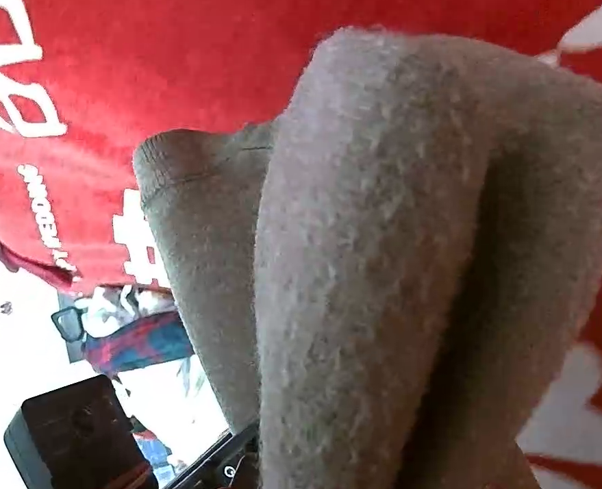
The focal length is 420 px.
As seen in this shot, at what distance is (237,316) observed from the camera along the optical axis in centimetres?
17.2

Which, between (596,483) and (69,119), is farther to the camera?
(69,119)

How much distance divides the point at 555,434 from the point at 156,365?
0.925 meters

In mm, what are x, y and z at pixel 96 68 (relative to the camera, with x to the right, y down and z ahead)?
(-159, -140, 279)

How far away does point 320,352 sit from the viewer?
2.23 inches

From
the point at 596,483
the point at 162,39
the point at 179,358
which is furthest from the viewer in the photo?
the point at 179,358

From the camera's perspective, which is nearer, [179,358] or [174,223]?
[174,223]

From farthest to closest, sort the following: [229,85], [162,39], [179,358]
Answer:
[179,358] → [229,85] → [162,39]

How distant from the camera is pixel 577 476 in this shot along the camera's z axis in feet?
0.491

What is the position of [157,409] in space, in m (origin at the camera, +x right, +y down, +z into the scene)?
(-0.379, 0.406, 0.979)

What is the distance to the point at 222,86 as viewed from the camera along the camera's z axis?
0.961ft

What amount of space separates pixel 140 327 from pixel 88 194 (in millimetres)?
394

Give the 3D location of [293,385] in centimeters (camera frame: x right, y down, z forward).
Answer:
(-0.1, 2.0, 5.9)

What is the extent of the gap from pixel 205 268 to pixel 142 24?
0.583 feet

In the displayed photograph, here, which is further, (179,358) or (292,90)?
(179,358)

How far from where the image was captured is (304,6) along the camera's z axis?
22.2cm

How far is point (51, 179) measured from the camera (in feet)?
1.775

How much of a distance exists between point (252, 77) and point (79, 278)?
804mm

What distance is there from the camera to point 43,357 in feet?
8.854

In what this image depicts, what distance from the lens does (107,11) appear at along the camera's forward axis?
230 mm

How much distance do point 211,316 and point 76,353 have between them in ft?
10.456

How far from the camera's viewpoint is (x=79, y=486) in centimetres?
16.3

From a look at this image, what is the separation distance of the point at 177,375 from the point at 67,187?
0.550 metres
